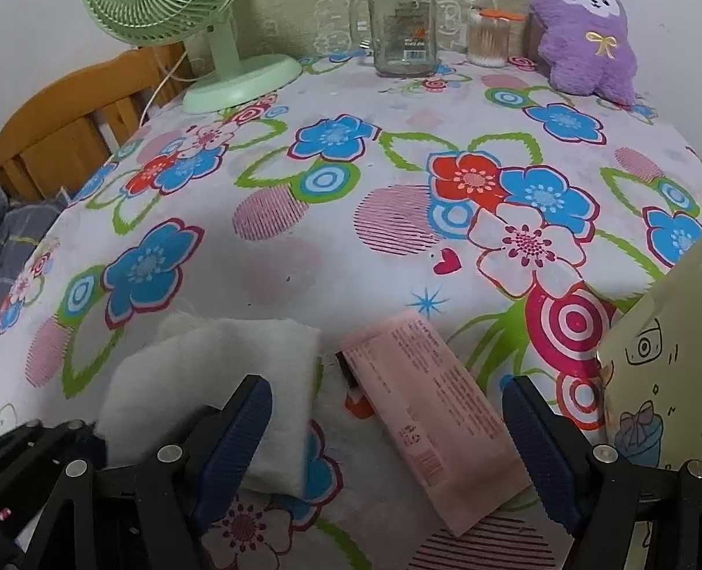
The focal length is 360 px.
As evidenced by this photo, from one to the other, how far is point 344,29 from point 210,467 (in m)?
0.564

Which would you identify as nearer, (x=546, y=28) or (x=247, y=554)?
(x=247, y=554)

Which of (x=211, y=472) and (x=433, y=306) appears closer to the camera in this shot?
(x=211, y=472)

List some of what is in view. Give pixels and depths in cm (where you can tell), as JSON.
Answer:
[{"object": "clear glass jar", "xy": [404, 30]}, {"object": "flat pink packet", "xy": [436, 417], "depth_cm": 12.4}, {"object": "purple plush toy", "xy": [586, 36], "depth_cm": 26.6}, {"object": "tablecloth", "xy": [331, 261], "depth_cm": 19.3}]

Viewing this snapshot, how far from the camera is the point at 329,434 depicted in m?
0.136

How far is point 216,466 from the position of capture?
75mm

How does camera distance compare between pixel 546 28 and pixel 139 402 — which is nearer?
pixel 139 402

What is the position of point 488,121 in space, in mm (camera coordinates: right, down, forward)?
(119, -146, 275)

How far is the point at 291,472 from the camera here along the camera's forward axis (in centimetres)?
11.7

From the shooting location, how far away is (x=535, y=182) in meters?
0.214

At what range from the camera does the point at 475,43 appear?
0.366 meters

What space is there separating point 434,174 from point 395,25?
0.731 ft

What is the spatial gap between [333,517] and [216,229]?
7.38 inches

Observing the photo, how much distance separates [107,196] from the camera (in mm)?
299

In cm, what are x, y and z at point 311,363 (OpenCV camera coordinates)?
(-1.7, 3.2, 14.4)

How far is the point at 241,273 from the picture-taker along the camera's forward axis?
0.649ft

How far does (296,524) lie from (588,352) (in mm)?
146

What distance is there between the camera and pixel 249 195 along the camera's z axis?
0.806 feet
